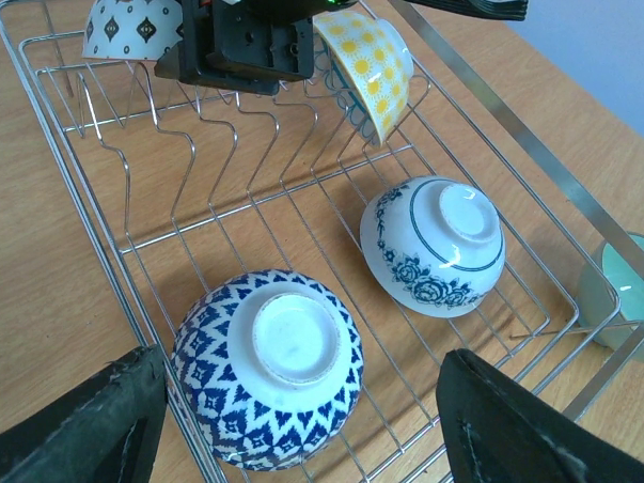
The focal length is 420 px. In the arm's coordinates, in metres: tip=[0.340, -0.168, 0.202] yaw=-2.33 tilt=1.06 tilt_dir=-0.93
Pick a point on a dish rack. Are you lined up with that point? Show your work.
Dish rack: pixel (199, 186)
Spot straight below the gripper: (225, 436)
Offset right in the picture ≈ -0.035 m
Offset up in the picture ≈ 0.188 m
Picture right, in the arm's axes = (cos(yaw), sin(yaw)) = (cos(-2.33), sin(-2.33)) = (-0.688, -0.725)
Picture up, in the arm's axes = (-sin(yaw), cos(yaw)) = (0.725, -0.688)
Move = offset right · picture right + offset up · picture up = -0.035 · (-0.688, -0.725) + 0.188 · (0.725, -0.688) = (0.160, -0.104) m
Target = tip + move = (0.340, -0.168) + (0.160, -0.104) = (0.500, -0.272) m
Length of the move = √(0.160² + (-0.104)²) = 0.191 m
Lined up (within 0.02 m)? 0.191 ≥ 0.02, so no
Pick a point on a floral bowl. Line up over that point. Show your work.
Floral bowl: pixel (434, 247)
Spot straight below the gripper: (225, 436)
Offset right in the picture ≈ 0.130 m
Offset up in the picture ≈ 0.122 m
Picture right, in the arm's axes = (cos(yaw), sin(yaw)) = (cos(-2.33), sin(-2.33)) = (-0.688, -0.725)
Picture up, in the arm's axes = (-sin(yaw), cos(yaw)) = (0.725, -0.688)
Move = offset right · picture right + offset up · picture up = 0.130 · (-0.688, -0.725) + 0.122 · (0.725, -0.688) = (-0.001, -0.178) m
Target = tip + move = (0.340, -0.168) + (-0.001, -0.178) = (0.339, -0.346) m
Length of the move = √((-0.001)² + (-0.178)²) = 0.178 m
Already lined up (within 0.02 m)? 0.178 ≥ 0.02, so no
